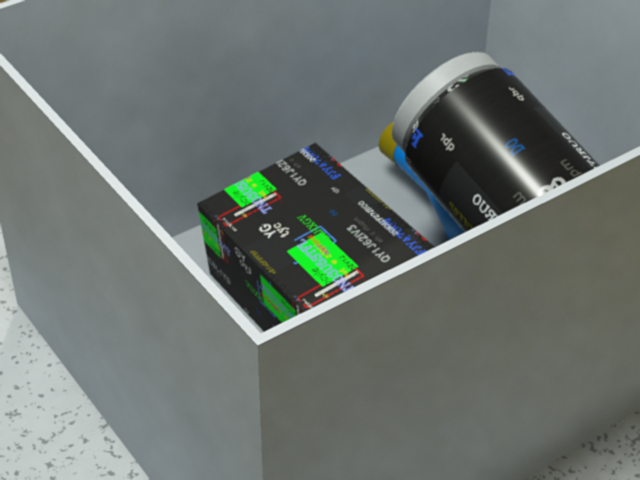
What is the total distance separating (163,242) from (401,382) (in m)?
0.132

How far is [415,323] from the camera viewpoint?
595 millimetres

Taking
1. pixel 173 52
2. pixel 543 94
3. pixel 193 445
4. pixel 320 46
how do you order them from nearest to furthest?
pixel 193 445 → pixel 173 52 → pixel 320 46 → pixel 543 94

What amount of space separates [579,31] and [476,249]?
0.358 meters

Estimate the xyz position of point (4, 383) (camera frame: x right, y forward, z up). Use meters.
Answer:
(-0.196, 0.811, -0.089)

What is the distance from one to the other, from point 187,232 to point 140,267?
29.2cm

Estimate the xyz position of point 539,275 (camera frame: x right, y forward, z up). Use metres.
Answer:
(0.107, 0.636, -0.017)

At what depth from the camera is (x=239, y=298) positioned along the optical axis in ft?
2.790

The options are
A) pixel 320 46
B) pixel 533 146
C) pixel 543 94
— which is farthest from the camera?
pixel 543 94

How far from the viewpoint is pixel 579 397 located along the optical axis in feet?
2.426

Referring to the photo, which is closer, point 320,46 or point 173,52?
point 173,52

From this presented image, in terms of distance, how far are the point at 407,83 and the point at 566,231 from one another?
35.8 centimetres

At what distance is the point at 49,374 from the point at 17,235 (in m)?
0.092

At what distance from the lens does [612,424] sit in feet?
2.583

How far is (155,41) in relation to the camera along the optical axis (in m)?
0.801

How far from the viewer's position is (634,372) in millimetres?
764

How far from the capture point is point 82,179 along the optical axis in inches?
25.25

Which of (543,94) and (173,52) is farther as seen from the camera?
(543,94)

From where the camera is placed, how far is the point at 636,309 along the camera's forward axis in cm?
72.0

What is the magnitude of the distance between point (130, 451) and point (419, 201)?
0.958 ft

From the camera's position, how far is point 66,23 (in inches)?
29.70

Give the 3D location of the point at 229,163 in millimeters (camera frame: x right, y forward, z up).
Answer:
(-62, 900, 53)

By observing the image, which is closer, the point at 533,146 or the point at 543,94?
the point at 533,146
